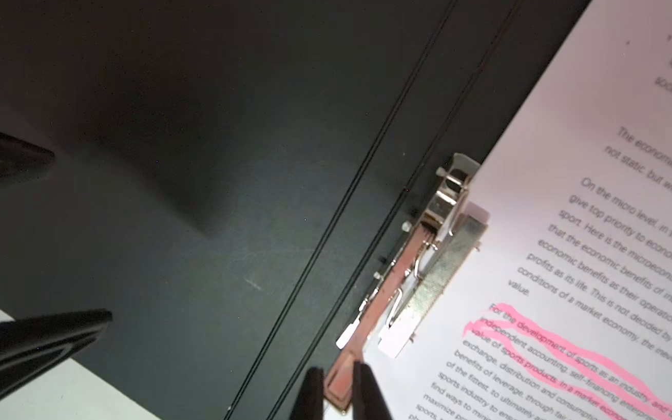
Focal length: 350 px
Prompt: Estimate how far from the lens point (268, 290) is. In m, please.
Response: 0.169 metres.

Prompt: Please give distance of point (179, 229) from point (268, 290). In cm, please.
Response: 5.1 centimetres.

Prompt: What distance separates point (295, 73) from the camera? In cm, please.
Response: 13.7 centimetres.

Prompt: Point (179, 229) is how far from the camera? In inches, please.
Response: 6.6 inches.

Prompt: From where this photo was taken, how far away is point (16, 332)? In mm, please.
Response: 106 millimetres.

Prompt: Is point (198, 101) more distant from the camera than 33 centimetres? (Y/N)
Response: N.

